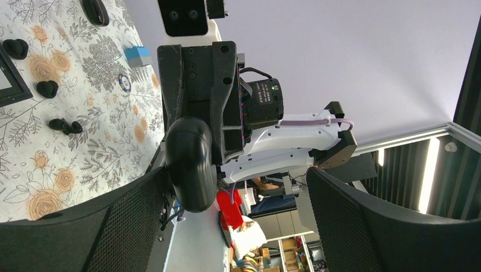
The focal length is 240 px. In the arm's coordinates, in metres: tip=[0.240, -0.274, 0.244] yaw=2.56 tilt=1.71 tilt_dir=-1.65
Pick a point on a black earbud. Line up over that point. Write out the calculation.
Black earbud: pixel (57, 124)
Going straight down, the gripper lands at: (214, 175)
Error right in the image ≈ -0.048 m
Error up in the image ≈ 0.154 m
Image right, in the arm's axes = (cos(yaw), sin(yaw)) = (cos(2.56), sin(2.56)) = (-0.836, 0.549)
Image up, in the arm's axes = (-sin(yaw), cos(yaw)) = (-0.549, -0.836)
Move = error right · image right + error up · image up = -0.048 · (-0.836, 0.549) + 0.154 · (-0.549, -0.836) = (-0.044, -0.155) m
Target = tip + move = (0.240, -0.274) + (-0.044, -0.155) = (0.196, -0.429) m
Length of the move = √((-0.044)² + (-0.155)²) = 0.161 m
Already lined up (within 0.02 m)? 0.161 ≥ 0.02, so no
